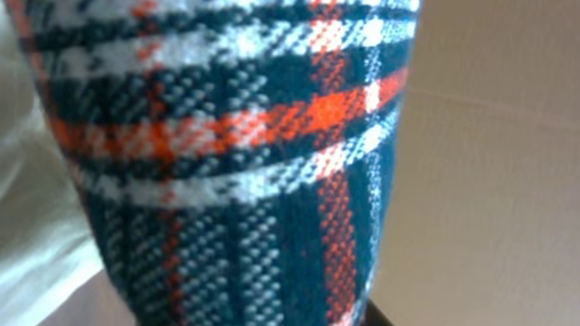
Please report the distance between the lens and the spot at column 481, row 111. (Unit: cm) 33.1 centimeters.
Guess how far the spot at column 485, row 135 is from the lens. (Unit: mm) 342 millimeters.
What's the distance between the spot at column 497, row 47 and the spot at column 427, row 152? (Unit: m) 0.111 meters.
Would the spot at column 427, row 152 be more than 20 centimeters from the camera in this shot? Yes.
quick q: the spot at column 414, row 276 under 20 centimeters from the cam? No.
